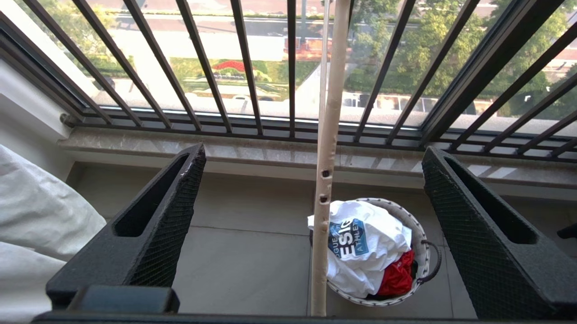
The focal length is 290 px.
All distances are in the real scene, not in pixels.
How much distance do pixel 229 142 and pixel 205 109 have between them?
0.167 m

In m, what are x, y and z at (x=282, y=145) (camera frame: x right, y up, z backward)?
(-0.023, 0.082, -1.207)

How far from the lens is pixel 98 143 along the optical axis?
48.16 inches

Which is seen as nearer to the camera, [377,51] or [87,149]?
[377,51]

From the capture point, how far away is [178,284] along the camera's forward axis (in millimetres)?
1266

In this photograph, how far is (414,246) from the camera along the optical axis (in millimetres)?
1022

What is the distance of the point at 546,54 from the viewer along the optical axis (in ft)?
2.360

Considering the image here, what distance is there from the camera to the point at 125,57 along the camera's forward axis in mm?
855

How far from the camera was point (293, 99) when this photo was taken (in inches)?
37.68

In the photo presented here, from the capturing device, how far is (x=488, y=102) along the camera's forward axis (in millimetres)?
942

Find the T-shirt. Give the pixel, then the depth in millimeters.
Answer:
(364,245), 905 millimeters

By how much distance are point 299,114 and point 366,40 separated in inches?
15.97

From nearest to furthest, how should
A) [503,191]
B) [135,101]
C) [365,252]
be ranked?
[365,252] → [135,101] → [503,191]

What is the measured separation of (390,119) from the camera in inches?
42.33

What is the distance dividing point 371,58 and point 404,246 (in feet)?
1.898

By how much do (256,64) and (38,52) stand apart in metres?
0.673

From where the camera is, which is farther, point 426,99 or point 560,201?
point 560,201

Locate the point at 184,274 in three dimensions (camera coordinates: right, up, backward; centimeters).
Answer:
(-45.3, -47.7, -128.0)

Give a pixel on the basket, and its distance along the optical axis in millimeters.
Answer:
[421, 240], 998 millimeters
